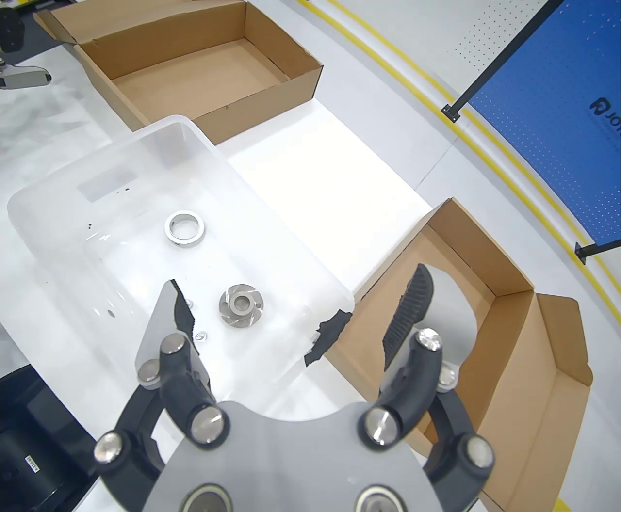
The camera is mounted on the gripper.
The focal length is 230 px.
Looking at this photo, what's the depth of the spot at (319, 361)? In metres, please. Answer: I'd estimate 0.311 metres.
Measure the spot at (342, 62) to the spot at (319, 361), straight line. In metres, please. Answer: Just about 1.811 metres.
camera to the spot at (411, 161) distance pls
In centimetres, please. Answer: Around 133.1 centimetres.
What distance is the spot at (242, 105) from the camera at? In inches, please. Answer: It's 13.6 inches away.
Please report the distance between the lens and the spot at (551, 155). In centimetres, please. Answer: The depth is 133.7 centimetres.
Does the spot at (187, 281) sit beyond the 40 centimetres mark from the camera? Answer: No.
